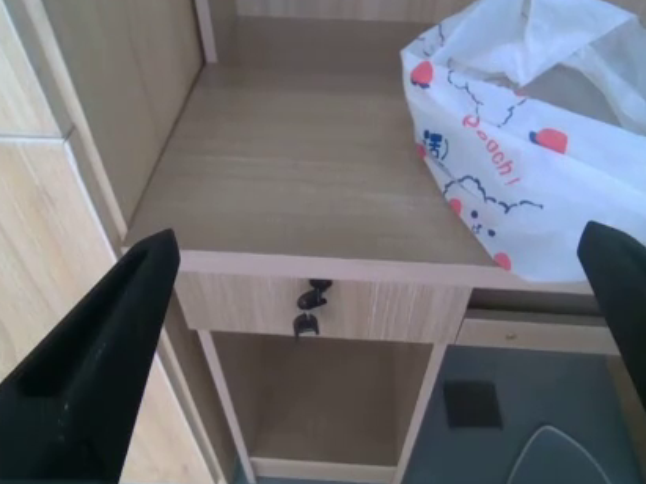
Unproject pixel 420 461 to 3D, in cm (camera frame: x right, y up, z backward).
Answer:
(19.7, -44.6, -102.3)

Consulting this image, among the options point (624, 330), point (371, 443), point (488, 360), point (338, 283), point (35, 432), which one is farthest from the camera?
point (488, 360)

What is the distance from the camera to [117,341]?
3.69 inches

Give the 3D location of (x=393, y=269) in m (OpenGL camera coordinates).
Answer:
(0.062, -0.025, -0.453)

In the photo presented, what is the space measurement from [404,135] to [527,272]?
8.54 inches

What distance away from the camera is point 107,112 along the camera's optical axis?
1.399 feet

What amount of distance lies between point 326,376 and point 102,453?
0.941 metres

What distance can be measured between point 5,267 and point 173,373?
0.229 m

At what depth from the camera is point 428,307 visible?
20.15 inches

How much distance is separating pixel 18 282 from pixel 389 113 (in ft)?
1.412

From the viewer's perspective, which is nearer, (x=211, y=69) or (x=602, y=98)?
(x=602, y=98)

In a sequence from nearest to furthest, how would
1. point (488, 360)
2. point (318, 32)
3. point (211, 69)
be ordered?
point (211, 69), point (318, 32), point (488, 360)

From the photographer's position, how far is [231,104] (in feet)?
1.995

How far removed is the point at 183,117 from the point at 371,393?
0.634 metres

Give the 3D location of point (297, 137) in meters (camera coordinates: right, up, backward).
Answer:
(-0.027, 0.112, -0.568)

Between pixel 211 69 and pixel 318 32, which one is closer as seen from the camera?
pixel 211 69

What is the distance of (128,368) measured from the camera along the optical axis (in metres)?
0.099

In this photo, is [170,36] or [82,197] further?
[170,36]

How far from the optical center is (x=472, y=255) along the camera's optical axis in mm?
454

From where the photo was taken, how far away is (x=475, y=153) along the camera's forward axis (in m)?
0.446

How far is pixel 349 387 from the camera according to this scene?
986mm

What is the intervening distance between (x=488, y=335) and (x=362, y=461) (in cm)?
47.1

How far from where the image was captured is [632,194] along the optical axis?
15.29 inches
